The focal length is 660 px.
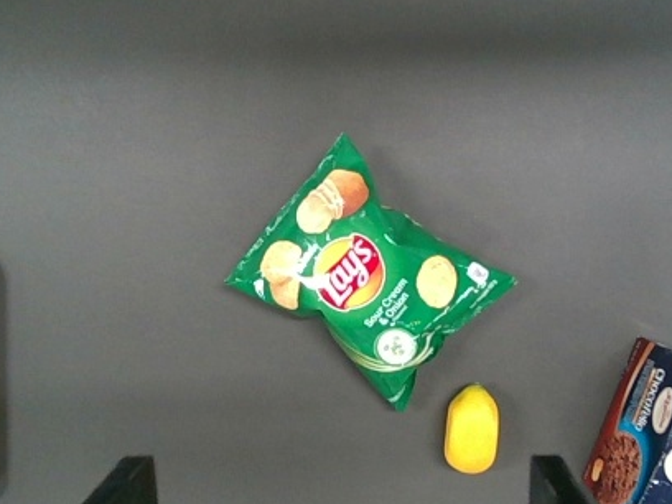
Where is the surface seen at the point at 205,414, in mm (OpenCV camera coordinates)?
(-120, 149, 613)

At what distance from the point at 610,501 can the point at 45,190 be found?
1.894 ft

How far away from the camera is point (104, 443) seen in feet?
2.07

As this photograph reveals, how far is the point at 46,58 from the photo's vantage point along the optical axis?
0.59 meters

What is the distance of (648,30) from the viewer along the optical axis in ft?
1.84

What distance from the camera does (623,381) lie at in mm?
587

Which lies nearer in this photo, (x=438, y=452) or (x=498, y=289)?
(x=498, y=289)

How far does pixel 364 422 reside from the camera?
23.99 inches

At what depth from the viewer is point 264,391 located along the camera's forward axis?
60.9 cm

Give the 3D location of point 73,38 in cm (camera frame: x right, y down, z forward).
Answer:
(-22.7, -18.6, 58.5)

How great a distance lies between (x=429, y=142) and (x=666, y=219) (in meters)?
0.23

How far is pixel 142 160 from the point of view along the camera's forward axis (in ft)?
1.94

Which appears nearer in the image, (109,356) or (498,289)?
(498,289)

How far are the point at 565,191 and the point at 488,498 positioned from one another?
296 millimetres

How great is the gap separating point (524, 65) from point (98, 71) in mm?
375

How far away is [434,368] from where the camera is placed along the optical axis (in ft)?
1.98

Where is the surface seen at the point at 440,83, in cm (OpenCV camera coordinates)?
(9.3, -15.1, 57.5)

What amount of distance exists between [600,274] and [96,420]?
0.48 meters

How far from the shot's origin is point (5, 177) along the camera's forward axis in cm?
60.0

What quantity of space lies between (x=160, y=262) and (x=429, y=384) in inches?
10.59
